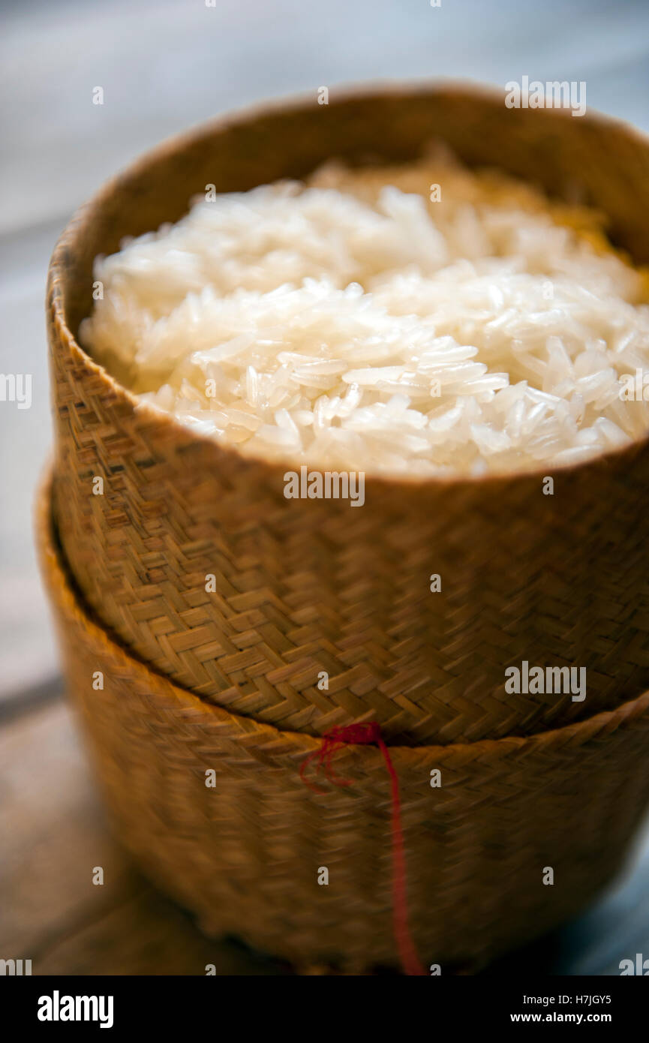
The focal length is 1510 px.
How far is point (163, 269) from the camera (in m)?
0.31
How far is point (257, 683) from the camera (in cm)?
26.6
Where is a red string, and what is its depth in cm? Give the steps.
Position in the image: (398, 831)
Opposite edges: (341, 727), (422, 973)
Span in the image = sqrt((422 - 341)^2 + (973 - 727)^2) = 259 px
Real span ≈ 4.6 cm
Depth = focal length * real span / span in the image = 1510 * 4.6 / 259 = 26.8 cm
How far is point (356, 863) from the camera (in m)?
0.28
